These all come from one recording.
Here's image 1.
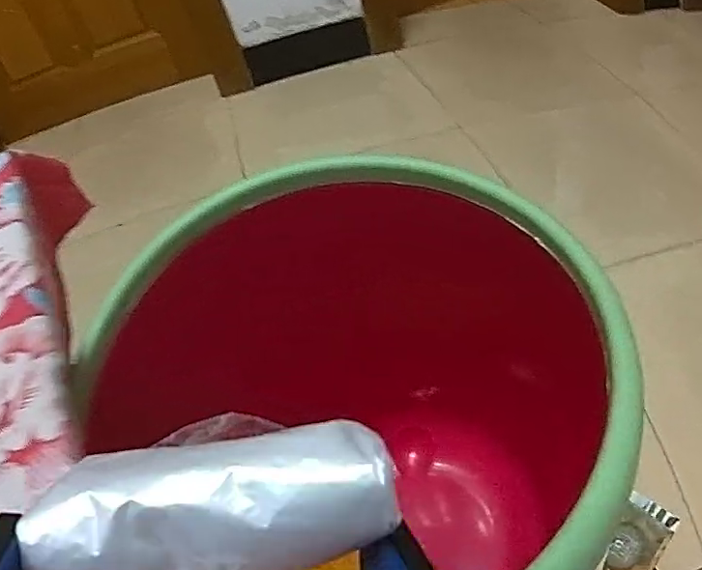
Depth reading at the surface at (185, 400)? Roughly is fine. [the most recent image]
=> approx. 33 centimetres
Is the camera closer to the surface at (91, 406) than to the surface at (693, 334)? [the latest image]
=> yes
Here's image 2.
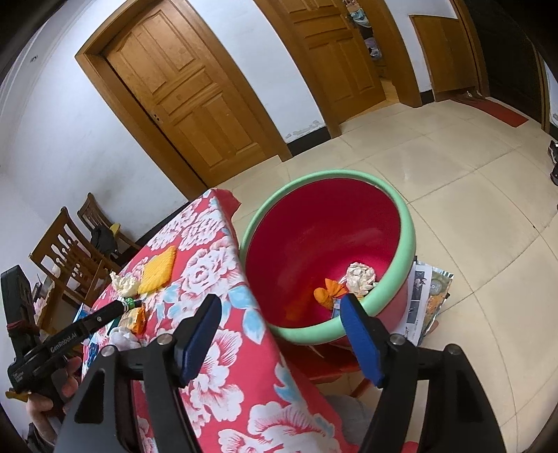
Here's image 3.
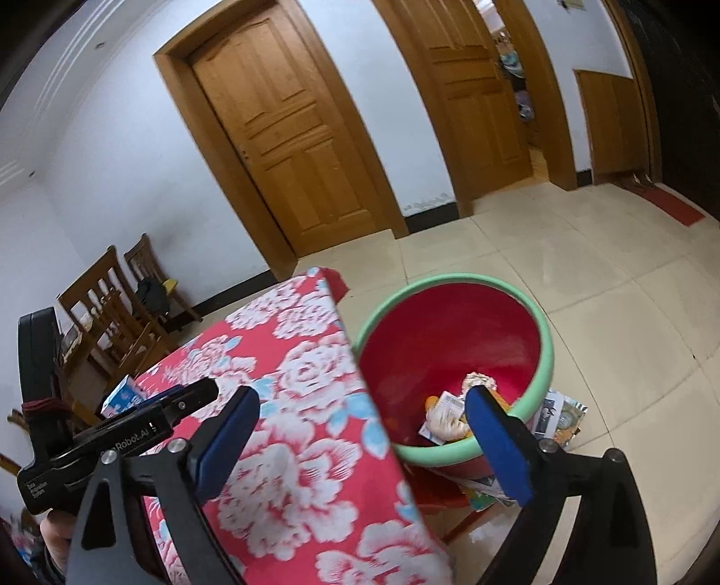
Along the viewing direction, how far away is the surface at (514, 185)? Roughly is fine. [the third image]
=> approx. 174 centimetres
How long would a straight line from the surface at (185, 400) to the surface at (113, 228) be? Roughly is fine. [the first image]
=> approx. 108 centimetres
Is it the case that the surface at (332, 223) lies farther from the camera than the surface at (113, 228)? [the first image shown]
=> no
